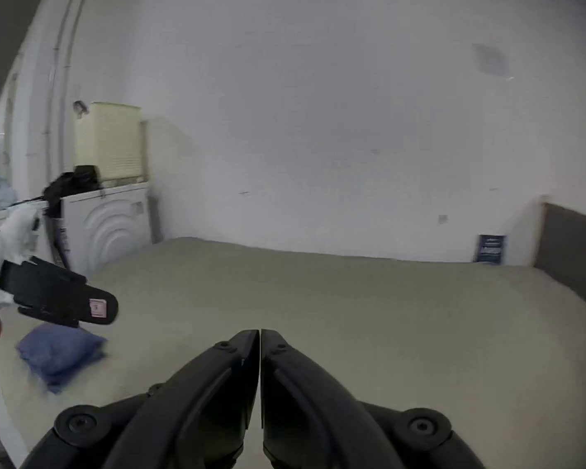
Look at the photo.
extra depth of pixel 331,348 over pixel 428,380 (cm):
11.5
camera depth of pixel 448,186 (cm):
92.5
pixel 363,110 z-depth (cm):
92.2
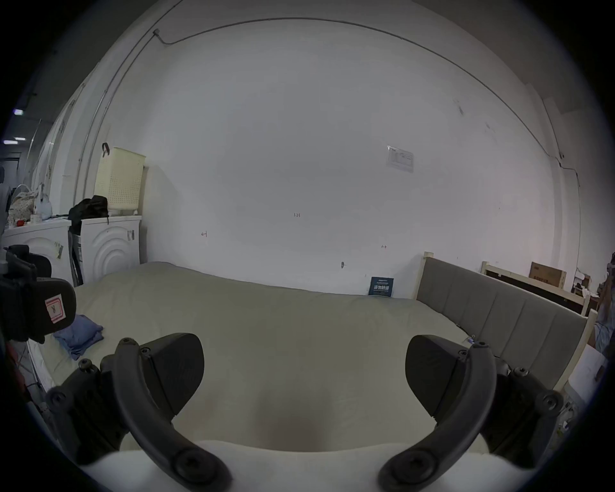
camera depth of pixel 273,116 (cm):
103.3
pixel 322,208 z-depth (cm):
112.6
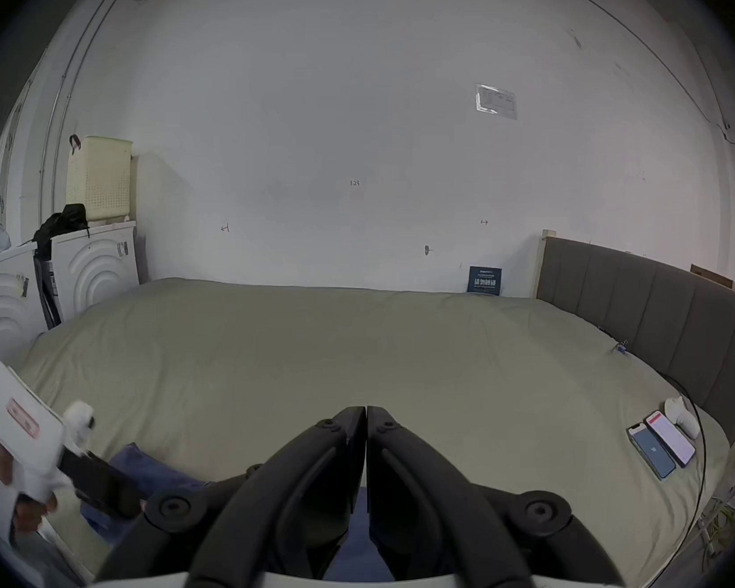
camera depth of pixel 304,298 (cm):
91.3
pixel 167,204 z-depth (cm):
103.4
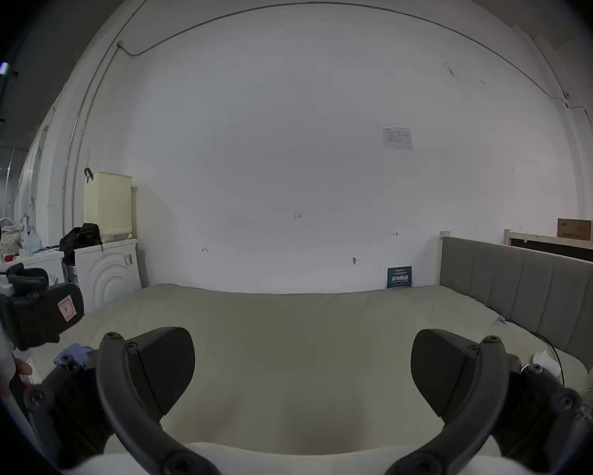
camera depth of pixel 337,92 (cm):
106.1
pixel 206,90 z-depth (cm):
111.9
